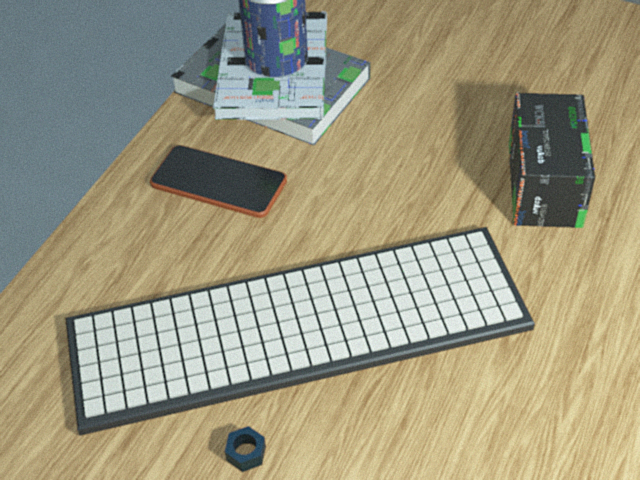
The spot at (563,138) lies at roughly 103.7 cm from the camera.
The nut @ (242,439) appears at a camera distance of 89.3 cm.
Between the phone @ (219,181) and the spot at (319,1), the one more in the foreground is the phone @ (219,181).
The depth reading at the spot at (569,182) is 100.7 cm.
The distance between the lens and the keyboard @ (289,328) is 96.1 cm.
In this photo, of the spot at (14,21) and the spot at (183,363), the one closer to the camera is the spot at (183,363).
